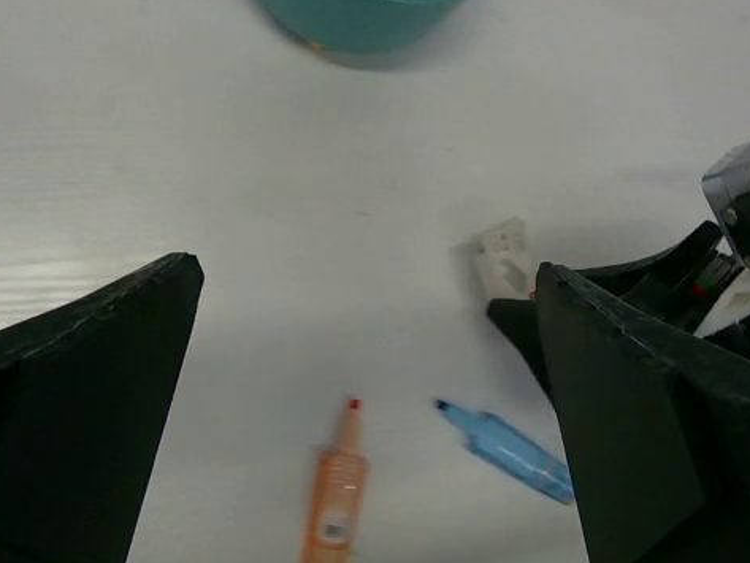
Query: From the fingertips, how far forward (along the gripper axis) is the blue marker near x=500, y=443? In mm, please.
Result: Around 47 millimetres to go.
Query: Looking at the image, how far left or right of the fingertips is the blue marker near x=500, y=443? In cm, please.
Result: Around 7.4 centimetres to the right.
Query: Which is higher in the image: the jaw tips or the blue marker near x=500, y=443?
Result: In the image, the jaw tips appear higher than the blue marker near x=500, y=443.
